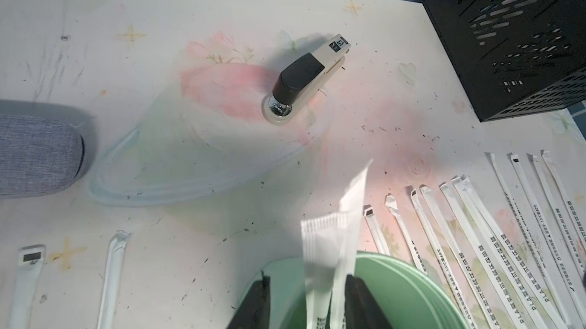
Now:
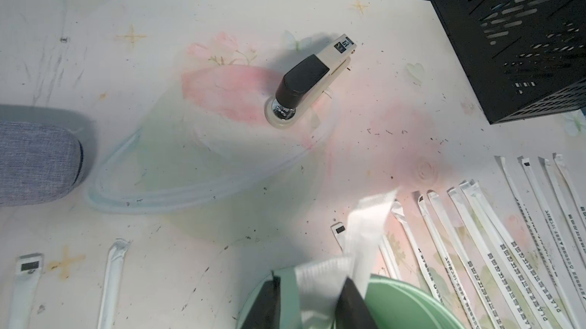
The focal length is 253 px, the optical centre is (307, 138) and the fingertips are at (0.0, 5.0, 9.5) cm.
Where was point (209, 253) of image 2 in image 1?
[208, 245]
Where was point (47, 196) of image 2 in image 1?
[50, 188]
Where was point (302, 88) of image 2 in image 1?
[298, 85]
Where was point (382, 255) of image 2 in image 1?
[376, 247]
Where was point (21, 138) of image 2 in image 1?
[24, 131]
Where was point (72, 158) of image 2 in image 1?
[74, 151]
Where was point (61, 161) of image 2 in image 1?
[63, 153]
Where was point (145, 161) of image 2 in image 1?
[145, 155]
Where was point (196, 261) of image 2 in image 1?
[195, 253]
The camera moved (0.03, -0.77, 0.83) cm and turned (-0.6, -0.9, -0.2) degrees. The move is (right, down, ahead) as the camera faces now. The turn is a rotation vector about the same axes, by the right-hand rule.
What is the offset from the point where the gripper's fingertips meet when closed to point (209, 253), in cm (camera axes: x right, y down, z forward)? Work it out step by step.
Same point in image 1: (208, 245)
Lens distortion: small
With the camera's turn undone = (208, 245) rotated by (0.6, 0.9, 0.2) degrees = (213, 241)
Shift in y = 241 - 253 = -12 px
Pixels from centre = 241 - 138 = 103 px
Depth = (focal length * move down - pixels from centre * move ahead) / shift = (253 * (-0.77) - 103 * 0.83) / (-12) = (-194.81 - 85.49) / (-12) = -280.3 / (-12) = 23.4 cm
Right of the camera ≈ -9.0 cm
Down from the camera ≈ 9.9 cm
Offset = (right, down, depth) - fingertips = (-9.0, 9.9, 23.4) - (0.0, 5.0, 9.5) = (-9.0, 4.9, 13.9) cm
Between the fingers? no
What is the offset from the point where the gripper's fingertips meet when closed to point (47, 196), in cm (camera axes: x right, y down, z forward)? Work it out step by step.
Same point in image 1: (50, 188)
Lens distortion: small
With the camera's turn undone = (50, 188) rotated by (0.6, 0.9, 0.2) degrees = (58, 184)
Shift in y = 184 - 196 = -12 px
Pixels from centre = 184 - 138 = 46 px
Depth = (focal length * move down - pixels from centre * move ahead) / shift = (253 * (-0.77) - 46 * 0.83) / (-12) = (-194.81 - 38.18) / (-12) = -232.99 / (-12) = 19.4 cm
Right of the camera ≈ -19.9 cm
Down from the camera ≈ 4.1 cm
Offset = (right, down, depth) - fingertips = (-19.9, 4.1, 19.4) - (0.0, 5.0, 9.5) = (-19.9, -0.9, 9.9) cm
Between the fingers? no
